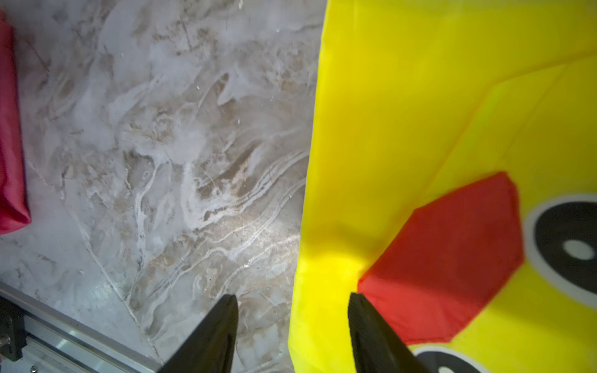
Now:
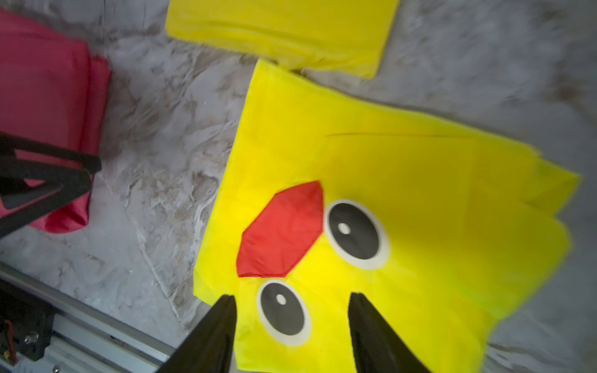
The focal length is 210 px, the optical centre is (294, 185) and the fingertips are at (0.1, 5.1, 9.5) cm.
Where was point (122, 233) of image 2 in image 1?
[66, 230]
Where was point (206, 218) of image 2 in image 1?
[147, 208]
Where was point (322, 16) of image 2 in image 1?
out of view
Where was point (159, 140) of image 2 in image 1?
[80, 113]
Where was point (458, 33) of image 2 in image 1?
out of view
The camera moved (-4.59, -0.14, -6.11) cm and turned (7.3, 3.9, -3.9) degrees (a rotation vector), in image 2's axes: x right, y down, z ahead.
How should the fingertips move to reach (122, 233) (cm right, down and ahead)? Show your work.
In image 1: (66, 230)
Lens distortion: small
With the camera's turn undone = (66, 230) rotated by (-7.3, -3.9, 3.9) degrees = (20, 246)
Shift in x = 20 − 122 = -102 px
Pixels from centre = 20 − 294 = -274 px
Depth = (focal length × move right − pixels from centre × move ahead) / shift = (210 × (-4.59) − (-274) × (-6.11)) / (-102) = (-963.9 − 1674.14) / (-102) = -2638.04 / (-102) = 25.9 cm
Right of the camera ≈ -21.3 cm
Down from the camera ≈ 5.5 cm
Offset = (right, down, depth) − fingertips = (-21.3, 5.5, 25.9) − (0.1, 5.1, 9.5) = (-21.4, 0.4, 16.4) cm
Between the fingers? no
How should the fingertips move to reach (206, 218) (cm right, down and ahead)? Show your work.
In image 1: (147, 208)
Lens distortion: small
With the camera's turn undone = (147, 208) rotated by (-7.3, -3.9, 3.9) degrees = (119, 226)
Shift in x = 119 − 206 = -87 px
Pixels from centre = 119 − 294 = -175 px
Depth = (focal length × move right − pixels from centre × move ahead) / shift = (210 × (-4.59) − (-175) × (-6.11)) / (-87) = (-963.9 − 1069.25) / (-87) = -2033.15 / (-87) = 23.4 cm
Right of the camera ≈ -9.8 cm
Down from the camera ≈ 3.4 cm
Offset = (right, down, depth) − fingertips = (-9.8, 3.4, 23.4) − (0.1, 5.1, 9.5) = (-9.9, -1.7, 13.9) cm
Between the fingers? no
